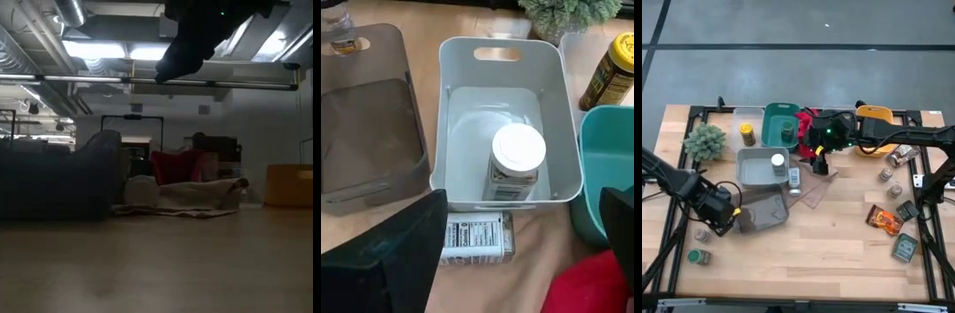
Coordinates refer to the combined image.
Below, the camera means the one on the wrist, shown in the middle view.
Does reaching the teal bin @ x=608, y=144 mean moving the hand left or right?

right

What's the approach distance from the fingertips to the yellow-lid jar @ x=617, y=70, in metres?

0.227 m

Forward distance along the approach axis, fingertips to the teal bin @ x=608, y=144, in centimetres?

23.9 cm

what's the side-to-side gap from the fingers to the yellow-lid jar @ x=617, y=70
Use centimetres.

12.4 cm right

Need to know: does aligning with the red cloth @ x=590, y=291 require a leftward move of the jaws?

no

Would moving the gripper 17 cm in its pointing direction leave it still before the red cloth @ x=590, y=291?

no

